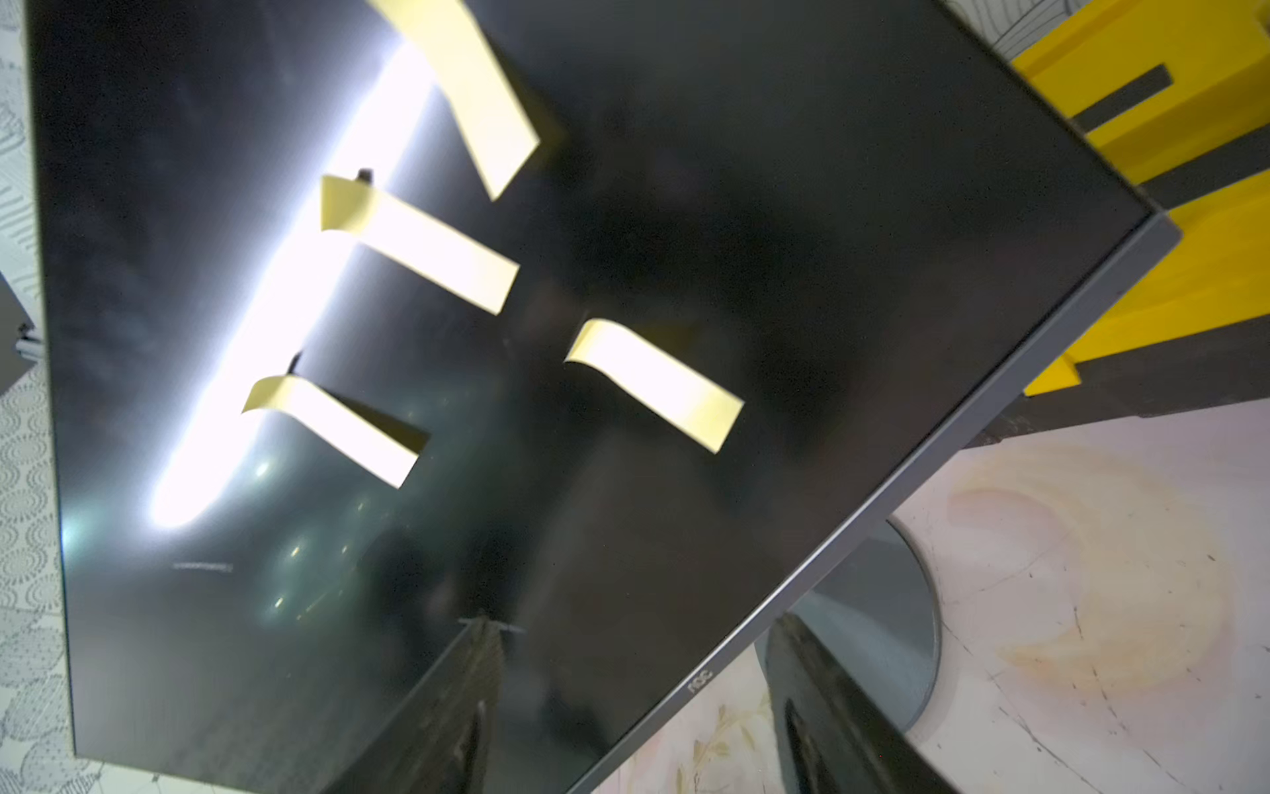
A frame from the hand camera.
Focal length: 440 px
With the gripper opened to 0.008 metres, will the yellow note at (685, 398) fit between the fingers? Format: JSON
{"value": false}
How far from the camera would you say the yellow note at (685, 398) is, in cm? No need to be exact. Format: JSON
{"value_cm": 17}
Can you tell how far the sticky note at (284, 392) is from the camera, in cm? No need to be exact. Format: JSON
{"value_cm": 19}
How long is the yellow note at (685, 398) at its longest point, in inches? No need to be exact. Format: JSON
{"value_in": 3}
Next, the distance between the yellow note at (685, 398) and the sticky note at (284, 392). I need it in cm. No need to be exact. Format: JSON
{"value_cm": 17}
